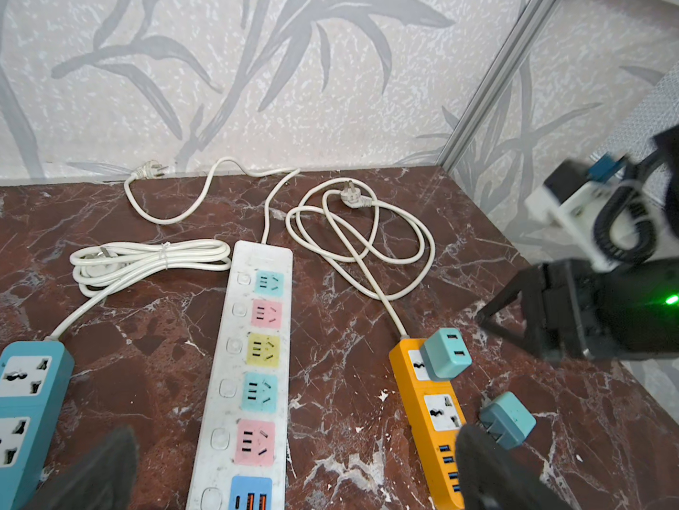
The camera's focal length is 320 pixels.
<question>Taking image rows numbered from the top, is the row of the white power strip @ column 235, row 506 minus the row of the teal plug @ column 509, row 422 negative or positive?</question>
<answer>positive</answer>
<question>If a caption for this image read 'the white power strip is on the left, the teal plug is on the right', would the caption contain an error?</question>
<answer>no</answer>
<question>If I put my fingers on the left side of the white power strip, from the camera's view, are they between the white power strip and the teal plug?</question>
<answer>no</answer>
